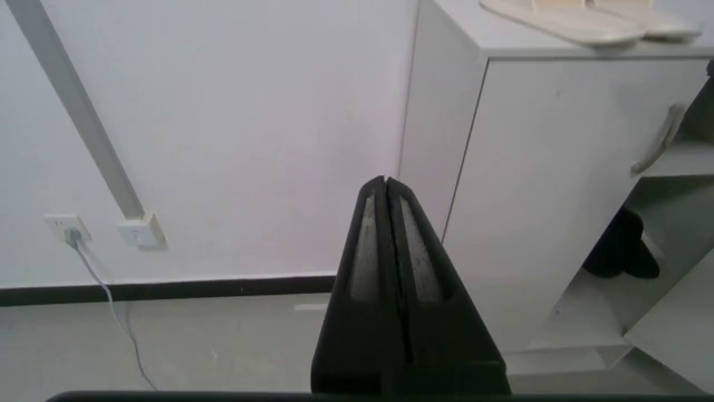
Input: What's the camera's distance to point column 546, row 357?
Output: It's 103.8 cm away.
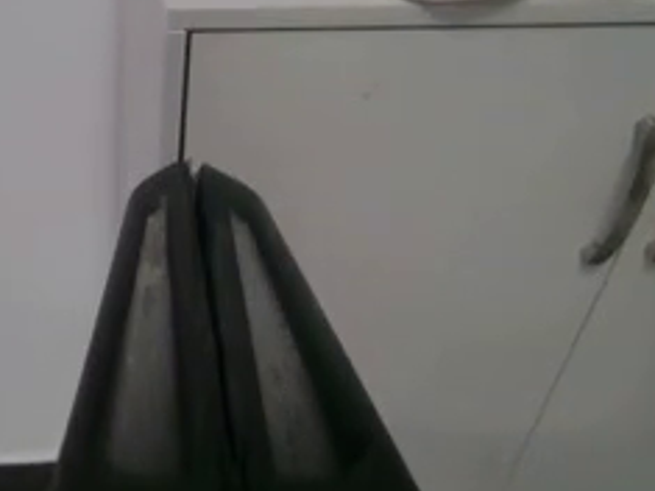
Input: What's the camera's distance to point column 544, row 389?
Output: It's 67.7 cm away.
